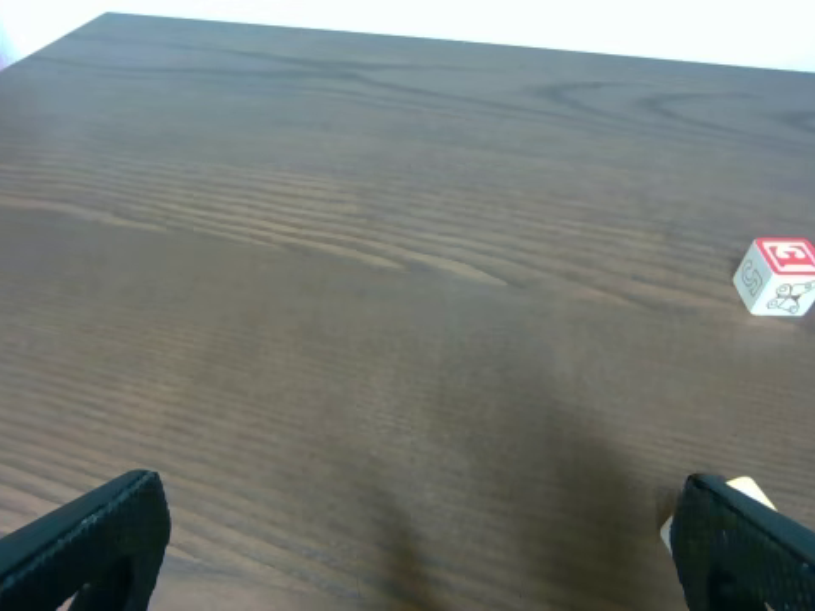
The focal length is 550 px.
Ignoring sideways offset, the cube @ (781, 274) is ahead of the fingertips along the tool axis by 0.191 m.
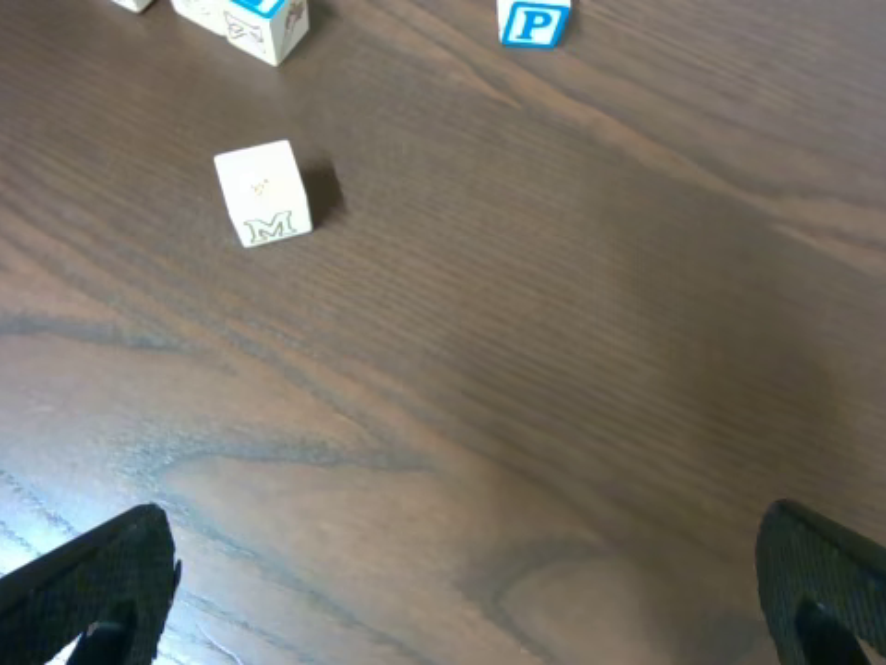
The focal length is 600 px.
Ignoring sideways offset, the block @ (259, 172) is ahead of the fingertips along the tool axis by 0.171 m.
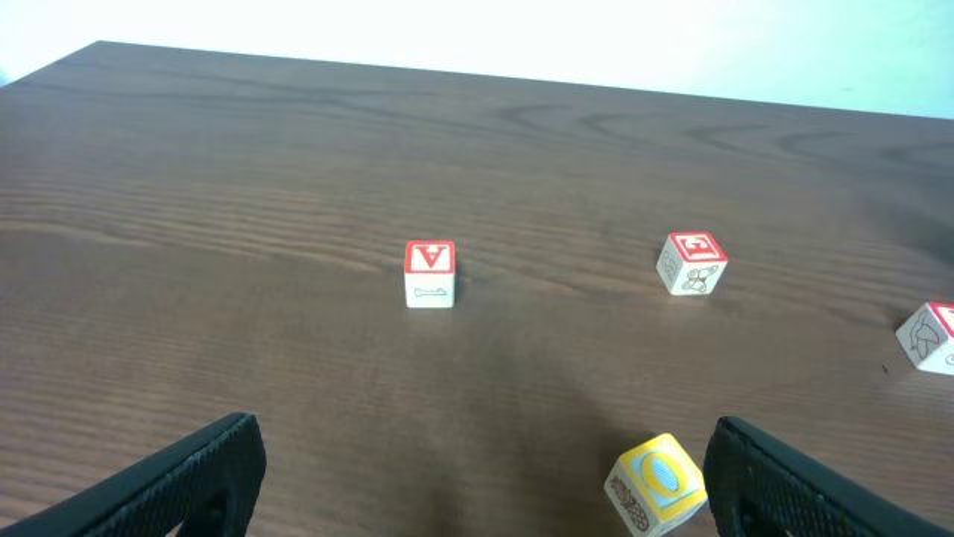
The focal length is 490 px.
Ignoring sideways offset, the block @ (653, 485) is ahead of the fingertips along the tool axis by 0.071 m.
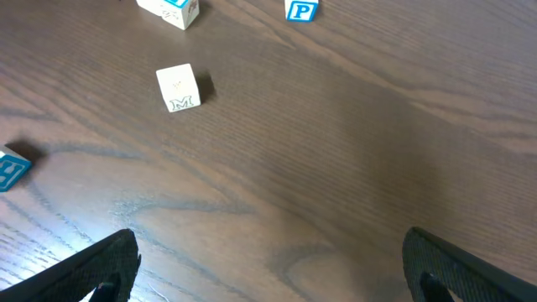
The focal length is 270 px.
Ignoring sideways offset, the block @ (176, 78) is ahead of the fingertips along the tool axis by 0.171 m.
